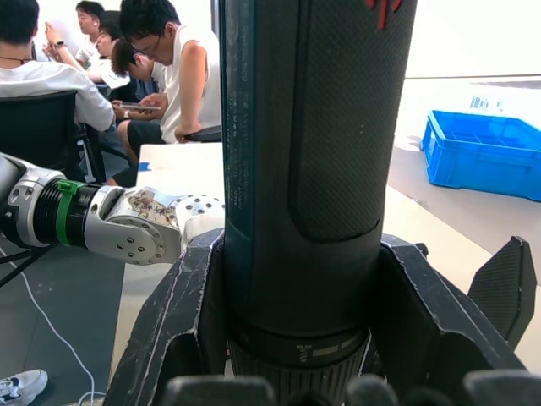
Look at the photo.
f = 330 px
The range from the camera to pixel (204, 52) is 1.064 m.
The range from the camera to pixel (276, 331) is 0.073 m.
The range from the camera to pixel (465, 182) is 0.528 m.
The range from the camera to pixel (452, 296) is 0.062 m.
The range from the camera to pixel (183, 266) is 0.070 m.
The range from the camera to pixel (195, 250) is 0.075 m.
